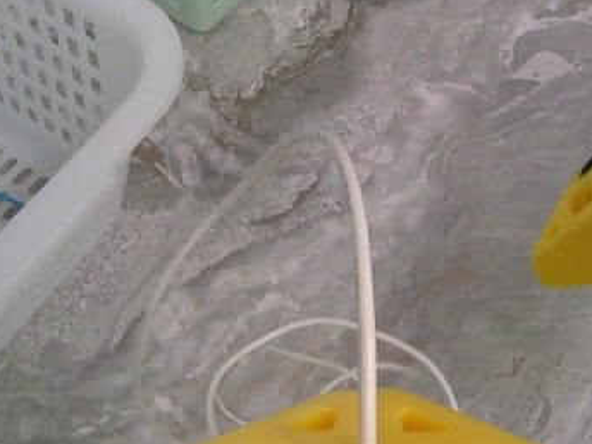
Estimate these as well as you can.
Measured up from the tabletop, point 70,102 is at 4.4 centimeters.
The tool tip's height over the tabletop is 19.0 centimeters.
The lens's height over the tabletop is 28.8 centimeters.
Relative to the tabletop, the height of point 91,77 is 6.7 centimeters.
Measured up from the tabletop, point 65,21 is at 8.7 centimeters.
